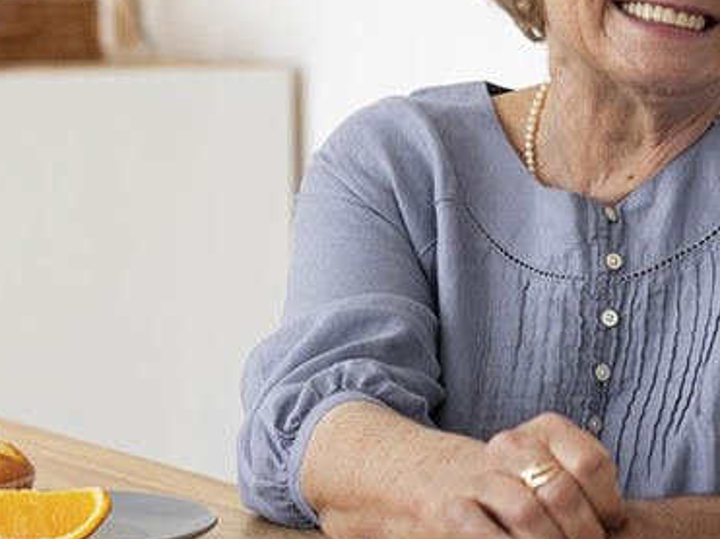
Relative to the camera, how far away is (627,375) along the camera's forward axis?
1839 millimetres

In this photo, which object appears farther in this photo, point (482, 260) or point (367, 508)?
point (482, 260)

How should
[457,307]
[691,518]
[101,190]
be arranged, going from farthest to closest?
[101,190]
[457,307]
[691,518]

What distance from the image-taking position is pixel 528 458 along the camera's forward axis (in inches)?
55.7

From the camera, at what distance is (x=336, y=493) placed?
5.17 ft

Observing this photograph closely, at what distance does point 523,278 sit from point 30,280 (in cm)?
257

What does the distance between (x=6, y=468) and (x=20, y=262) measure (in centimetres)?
281

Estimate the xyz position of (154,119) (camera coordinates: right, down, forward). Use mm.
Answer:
(-414, -305, 4407)

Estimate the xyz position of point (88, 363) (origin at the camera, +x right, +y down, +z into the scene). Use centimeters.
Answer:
(-54, 19, 441)

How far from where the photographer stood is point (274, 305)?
4540 millimetres

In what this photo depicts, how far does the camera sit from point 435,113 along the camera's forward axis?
6.53ft

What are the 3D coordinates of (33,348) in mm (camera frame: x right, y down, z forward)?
(-641, 154, 4343)

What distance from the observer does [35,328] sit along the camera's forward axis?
14.2 ft

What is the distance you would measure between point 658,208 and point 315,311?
0.32 meters

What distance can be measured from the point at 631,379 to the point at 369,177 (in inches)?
11.7

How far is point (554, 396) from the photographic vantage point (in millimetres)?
1837

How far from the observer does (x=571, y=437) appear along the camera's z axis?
55.4 inches

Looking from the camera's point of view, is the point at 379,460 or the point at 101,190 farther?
the point at 101,190

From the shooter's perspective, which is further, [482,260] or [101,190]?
[101,190]

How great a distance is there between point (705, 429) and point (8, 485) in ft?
1.98

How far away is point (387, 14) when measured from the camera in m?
4.28

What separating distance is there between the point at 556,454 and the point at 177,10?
12.1ft

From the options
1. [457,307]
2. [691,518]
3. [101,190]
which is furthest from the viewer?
[101,190]
